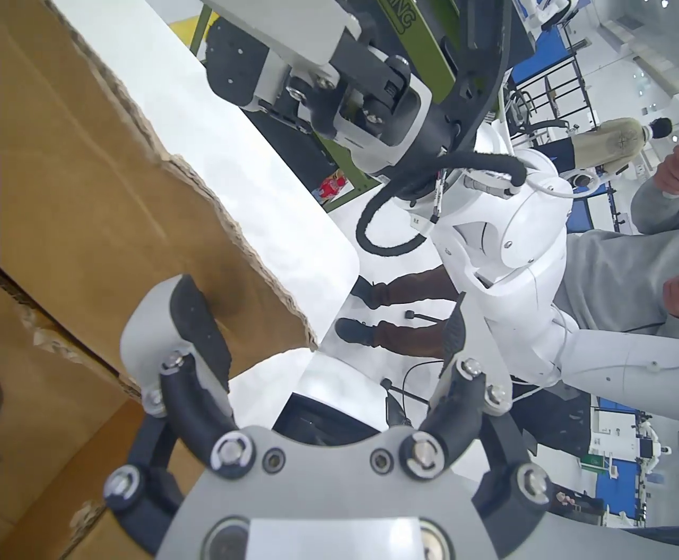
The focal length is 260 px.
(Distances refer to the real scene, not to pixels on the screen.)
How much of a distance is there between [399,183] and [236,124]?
0.34 meters

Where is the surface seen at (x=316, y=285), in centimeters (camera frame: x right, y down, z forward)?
(-2.4, 0.4, 43.6)

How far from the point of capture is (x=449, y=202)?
0.18 metres

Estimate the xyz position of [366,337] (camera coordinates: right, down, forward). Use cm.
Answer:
(17.4, 26.3, 122.3)

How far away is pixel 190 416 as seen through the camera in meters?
0.07

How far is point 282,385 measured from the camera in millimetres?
375

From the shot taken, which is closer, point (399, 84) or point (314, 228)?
point (399, 84)

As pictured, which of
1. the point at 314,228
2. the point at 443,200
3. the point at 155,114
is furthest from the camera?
the point at 314,228

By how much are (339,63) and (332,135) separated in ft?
0.10

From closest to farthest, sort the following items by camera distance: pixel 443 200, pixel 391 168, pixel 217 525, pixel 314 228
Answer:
1. pixel 217 525
2. pixel 391 168
3. pixel 443 200
4. pixel 314 228

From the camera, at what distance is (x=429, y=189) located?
16.6 cm

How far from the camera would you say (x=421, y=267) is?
5.614ft

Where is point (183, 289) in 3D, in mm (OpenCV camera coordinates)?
(-57, 3, 96)

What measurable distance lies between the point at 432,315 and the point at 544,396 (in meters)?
0.73

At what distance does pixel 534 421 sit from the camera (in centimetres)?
130.8

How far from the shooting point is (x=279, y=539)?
0.154 ft

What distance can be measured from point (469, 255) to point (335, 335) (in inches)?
41.63

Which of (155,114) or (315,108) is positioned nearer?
(315,108)

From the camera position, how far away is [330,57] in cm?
10.2

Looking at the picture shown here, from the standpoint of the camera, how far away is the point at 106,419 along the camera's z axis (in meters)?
0.25

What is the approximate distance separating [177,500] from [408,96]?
0.595ft

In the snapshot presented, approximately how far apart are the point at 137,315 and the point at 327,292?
14.51 inches

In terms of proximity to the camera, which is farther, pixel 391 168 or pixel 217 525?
pixel 391 168
